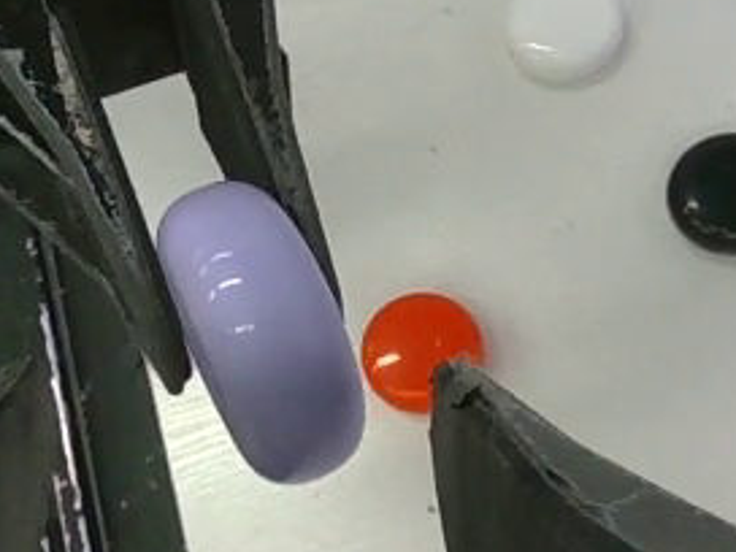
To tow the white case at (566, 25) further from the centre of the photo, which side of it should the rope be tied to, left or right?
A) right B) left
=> A)
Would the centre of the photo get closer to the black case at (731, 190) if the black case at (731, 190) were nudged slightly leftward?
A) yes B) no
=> A)
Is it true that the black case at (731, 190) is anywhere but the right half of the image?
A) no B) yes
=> A)
